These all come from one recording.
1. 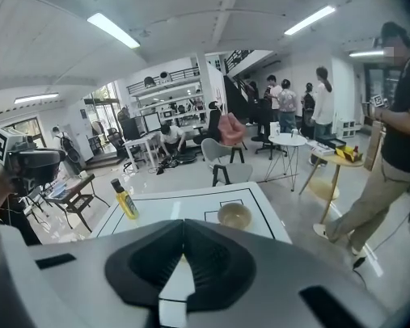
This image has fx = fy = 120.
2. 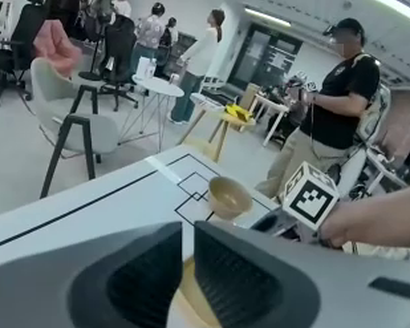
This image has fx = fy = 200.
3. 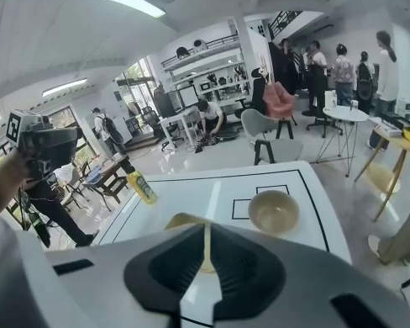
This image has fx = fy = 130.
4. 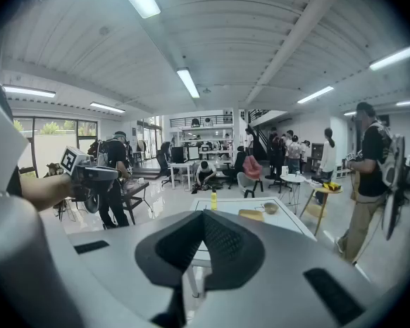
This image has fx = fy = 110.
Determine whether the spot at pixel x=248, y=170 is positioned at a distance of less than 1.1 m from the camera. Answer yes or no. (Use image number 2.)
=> no
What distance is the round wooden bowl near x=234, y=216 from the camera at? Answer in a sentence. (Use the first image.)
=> Relative to the camera, the round wooden bowl near x=234, y=216 sits at a depth of 0.45 m.
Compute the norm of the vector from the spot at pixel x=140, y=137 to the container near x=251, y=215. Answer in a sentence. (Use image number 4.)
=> distance from the spot at pixel x=140, y=137 to the container near x=251, y=215 is roughly 6.54 m
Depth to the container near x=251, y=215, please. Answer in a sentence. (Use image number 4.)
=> The container near x=251, y=215 has a depth from the camera of 0.71 m.
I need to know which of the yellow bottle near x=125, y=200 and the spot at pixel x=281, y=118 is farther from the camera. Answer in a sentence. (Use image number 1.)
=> In terms of distance to the camera, between the yellow bottle near x=125, y=200 and the spot at pixel x=281, y=118 the larger belongs to the spot at pixel x=281, y=118.
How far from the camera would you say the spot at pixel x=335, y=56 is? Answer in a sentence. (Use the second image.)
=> The spot at pixel x=335, y=56 is at a depth of 3.96 m.
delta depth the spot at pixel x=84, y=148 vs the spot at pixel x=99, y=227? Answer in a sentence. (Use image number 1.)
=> The depth of the spot at pixel x=84, y=148 exceeds that of the spot at pixel x=99, y=227 by 3.02 m.
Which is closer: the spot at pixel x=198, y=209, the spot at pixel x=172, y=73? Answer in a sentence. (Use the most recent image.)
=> Between the spot at pixel x=198, y=209 and the spot at pixel x=172, y=73, the one closer to the camera is the spot at pixel x=198, y=209.
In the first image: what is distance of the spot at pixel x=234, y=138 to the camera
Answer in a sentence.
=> Looking through the camera, the spot at pixel x=234, y=138 is about 2.69 m away.
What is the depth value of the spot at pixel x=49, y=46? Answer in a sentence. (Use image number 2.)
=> From where the picture was taken, the spot at pixel x=49, y=46 is about 1.82 m away.
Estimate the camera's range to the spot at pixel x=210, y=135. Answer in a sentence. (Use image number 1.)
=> The camera is separated from the spot at pixel x=210, y=135 by 2.57 m.
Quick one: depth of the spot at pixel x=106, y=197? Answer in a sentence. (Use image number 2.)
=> The spot at pixel x=106, y=197 lies at roughly 0.37 m from the camera.
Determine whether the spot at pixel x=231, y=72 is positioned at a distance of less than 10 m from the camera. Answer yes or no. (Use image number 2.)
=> yes
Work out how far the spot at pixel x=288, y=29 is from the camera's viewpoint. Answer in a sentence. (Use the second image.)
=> From where the picture was taken, the spot at pixel x=288, y=29 is about 3.91 m away.
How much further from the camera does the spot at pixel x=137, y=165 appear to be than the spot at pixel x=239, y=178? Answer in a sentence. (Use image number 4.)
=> The depth of the spot at pixel x=137, y=165 minus the depth of the spot at pixel x=239, y=178 comes out to 3.66 m.
